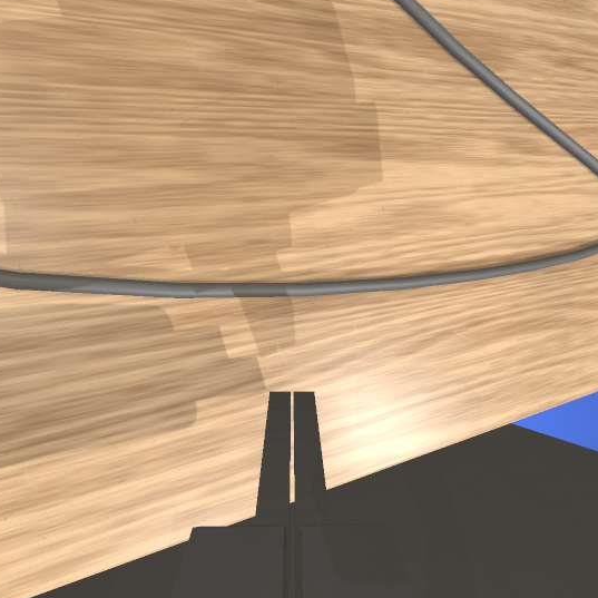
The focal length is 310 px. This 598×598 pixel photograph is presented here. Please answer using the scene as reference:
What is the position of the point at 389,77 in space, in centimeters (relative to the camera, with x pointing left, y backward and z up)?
(-4.3, -14.7, 10.5)

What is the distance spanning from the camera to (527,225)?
0.166 m

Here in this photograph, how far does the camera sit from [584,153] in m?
0.177

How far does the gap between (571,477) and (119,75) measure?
0.891m

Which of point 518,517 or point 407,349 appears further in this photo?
point 518,517

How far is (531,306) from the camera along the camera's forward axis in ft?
0.535

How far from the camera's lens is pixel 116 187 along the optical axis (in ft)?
0.355

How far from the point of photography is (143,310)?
0.108m

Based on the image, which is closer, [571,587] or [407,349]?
[407,349]

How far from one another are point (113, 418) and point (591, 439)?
1.862m

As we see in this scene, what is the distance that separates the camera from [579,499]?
55.8 centimetres

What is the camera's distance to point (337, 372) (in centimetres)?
12.8

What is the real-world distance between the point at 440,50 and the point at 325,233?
11.9cm

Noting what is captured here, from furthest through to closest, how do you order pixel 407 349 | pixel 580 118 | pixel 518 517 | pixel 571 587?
pixel 518 517
pixel 571 587
pixel 580 118
pixel 407 349

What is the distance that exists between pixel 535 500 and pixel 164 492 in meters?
0.726

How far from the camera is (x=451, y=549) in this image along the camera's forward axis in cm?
49.7

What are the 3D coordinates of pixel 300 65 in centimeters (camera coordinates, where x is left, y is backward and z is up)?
(-0.1, -13.3, 10.1)

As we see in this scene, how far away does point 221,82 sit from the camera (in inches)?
4.81

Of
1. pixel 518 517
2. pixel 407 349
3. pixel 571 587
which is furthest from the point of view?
pixel 518 517

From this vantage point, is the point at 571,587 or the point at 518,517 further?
the point at 518,517

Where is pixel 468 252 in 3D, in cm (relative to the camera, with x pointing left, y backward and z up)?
(-8.3, -15.3, 2.3)

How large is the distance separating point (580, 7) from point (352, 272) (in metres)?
0.238

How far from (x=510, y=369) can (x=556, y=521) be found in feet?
1.908
